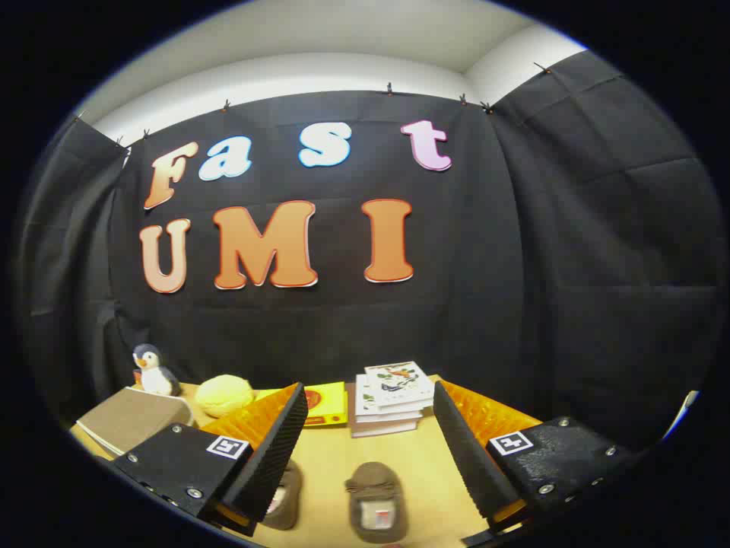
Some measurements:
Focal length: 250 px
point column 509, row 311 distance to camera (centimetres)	78.0
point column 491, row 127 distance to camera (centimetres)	79.6
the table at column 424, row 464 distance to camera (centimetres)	32.7
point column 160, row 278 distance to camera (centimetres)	72.8
